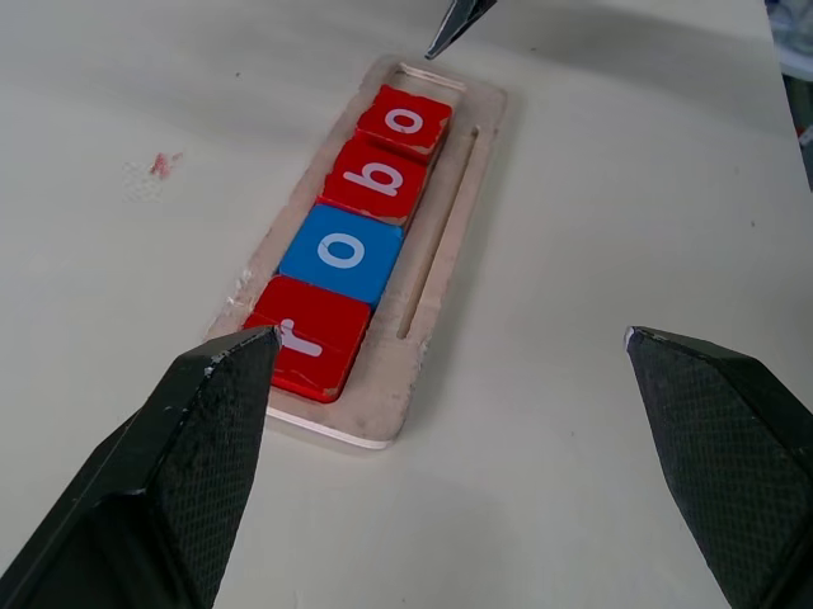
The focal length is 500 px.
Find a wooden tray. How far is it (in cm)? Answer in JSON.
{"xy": [365, 418], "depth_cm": 13.1}
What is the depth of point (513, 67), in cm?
23.0
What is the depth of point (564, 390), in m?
0.150
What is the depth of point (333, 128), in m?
0.188
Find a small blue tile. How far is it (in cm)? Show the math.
Position in the image: (343, 253)
Edge pixels: (296, 235), (392, 268)
Span in pixels = sqrt((392 - 296)^2 + (268 - 235)^2) = 102 px
Physical span: about 3.1 cm
Depth = focal length * physical span / span in pixels = 500 * 3.1 / 102 = 15.2 cm
